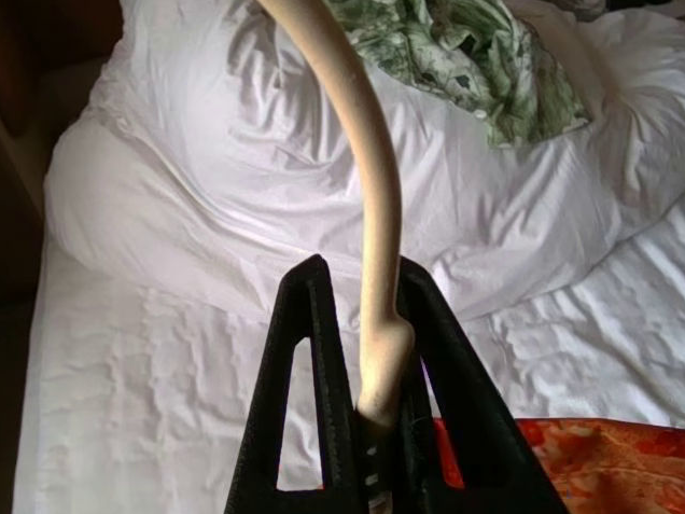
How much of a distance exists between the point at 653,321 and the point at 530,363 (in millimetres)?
175

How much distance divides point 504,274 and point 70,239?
73.4cm

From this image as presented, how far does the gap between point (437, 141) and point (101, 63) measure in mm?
1059

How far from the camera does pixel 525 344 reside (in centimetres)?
96.8

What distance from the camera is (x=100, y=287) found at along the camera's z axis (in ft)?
3.884

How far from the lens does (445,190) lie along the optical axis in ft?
3.071

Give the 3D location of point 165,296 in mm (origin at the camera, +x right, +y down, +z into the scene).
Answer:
(-298, 66, 1144)

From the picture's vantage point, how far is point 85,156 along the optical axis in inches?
45.60

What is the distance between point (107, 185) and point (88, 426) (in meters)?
0.394

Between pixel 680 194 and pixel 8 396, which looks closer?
pixel 680 194

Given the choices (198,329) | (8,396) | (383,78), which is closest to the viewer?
(383,78)

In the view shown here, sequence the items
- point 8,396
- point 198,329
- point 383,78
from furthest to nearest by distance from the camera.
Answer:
1. point 8,396
2. point 198,329
3. point 383,78

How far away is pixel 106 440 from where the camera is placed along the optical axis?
94.0 cm

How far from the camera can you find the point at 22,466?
96.5 cm

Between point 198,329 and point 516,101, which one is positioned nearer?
point 516,101

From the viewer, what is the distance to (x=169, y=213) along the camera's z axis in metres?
1.075

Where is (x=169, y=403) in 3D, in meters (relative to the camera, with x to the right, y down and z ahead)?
(-0.250, 0.210, 0.975)

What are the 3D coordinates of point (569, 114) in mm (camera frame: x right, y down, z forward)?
(301, -189, 978)

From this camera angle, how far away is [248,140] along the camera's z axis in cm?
93.4

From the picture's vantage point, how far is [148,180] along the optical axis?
1090 mm

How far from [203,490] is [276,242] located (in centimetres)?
36.0

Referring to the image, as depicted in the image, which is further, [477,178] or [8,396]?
[8,396]

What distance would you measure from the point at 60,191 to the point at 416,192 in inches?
25.23
